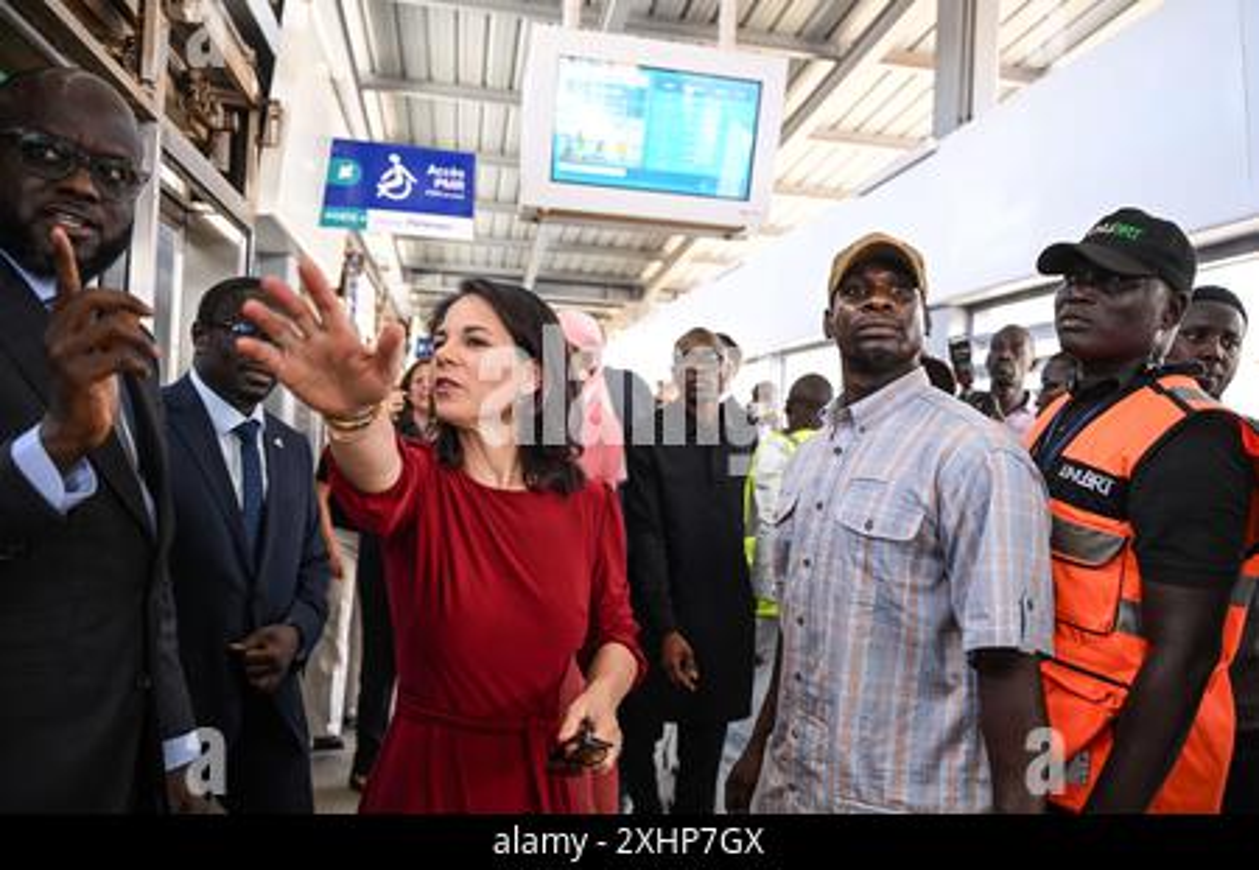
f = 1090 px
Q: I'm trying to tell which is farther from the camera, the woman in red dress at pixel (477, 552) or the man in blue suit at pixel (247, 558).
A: man in blue suit
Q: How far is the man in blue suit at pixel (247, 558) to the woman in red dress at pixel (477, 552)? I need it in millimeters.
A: 657
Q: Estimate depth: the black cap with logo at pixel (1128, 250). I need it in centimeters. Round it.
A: 177
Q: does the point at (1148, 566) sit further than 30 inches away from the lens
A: yes
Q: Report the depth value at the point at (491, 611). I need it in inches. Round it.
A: 63
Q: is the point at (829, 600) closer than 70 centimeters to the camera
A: no
